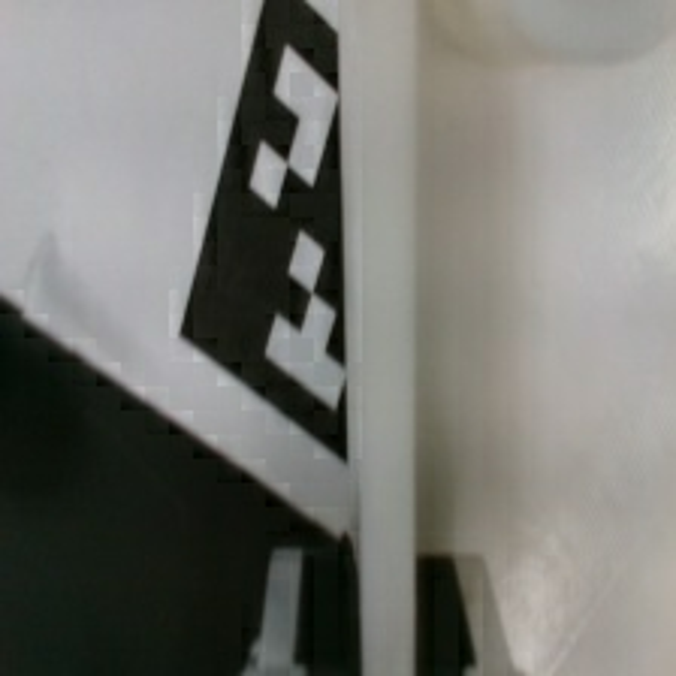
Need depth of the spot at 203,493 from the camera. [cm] 11.6 cm
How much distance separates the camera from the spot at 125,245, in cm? 10.4 cm
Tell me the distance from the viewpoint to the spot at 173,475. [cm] 11.4 cm
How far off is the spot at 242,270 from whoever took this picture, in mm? 107 mm
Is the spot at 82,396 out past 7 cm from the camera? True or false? true
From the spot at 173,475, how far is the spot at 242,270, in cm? 3.3 cm
